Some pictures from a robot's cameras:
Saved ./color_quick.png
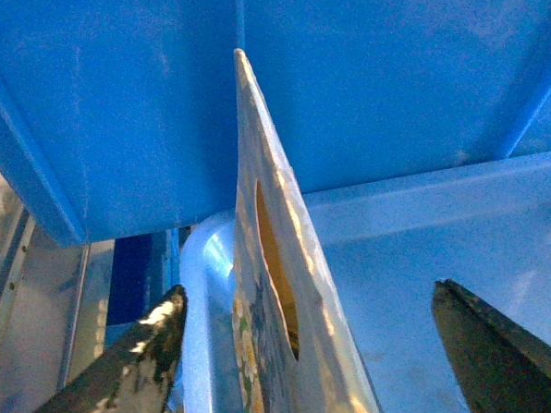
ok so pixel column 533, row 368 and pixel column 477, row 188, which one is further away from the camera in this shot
pixel column 477, row 188

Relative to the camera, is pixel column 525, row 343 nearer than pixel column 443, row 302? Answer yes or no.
yes

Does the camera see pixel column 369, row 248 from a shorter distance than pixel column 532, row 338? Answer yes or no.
no

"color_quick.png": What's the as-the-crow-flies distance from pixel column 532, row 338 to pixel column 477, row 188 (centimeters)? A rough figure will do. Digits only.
21

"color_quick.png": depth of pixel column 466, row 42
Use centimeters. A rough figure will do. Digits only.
20

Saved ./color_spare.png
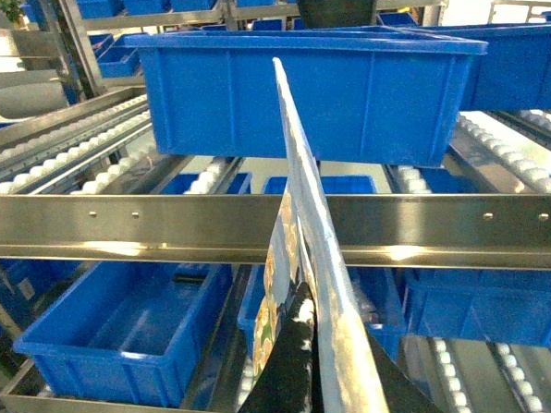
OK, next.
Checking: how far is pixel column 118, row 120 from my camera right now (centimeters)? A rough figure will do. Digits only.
112

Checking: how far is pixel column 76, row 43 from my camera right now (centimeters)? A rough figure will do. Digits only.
112

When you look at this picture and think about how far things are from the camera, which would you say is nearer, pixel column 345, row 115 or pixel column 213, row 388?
pixel column 345, row 115

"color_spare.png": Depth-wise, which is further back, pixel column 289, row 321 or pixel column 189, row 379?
pixel column 189, row 379

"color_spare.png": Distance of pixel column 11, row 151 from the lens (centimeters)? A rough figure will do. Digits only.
79

